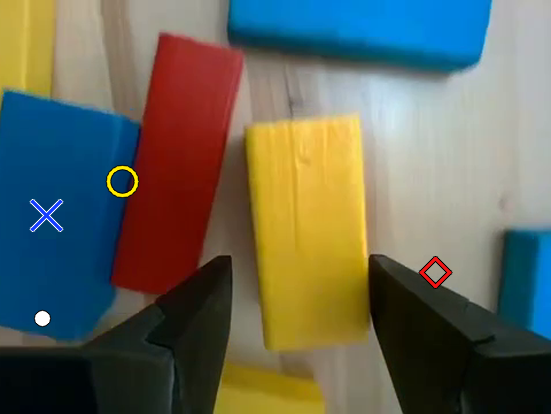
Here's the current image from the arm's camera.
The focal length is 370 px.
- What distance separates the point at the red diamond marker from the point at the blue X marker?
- around 12.3 cm
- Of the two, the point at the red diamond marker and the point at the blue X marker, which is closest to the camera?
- the point at the blue X marker
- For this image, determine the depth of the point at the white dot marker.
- around 9.4 cm
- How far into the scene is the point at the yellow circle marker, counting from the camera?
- around 9.9 cm
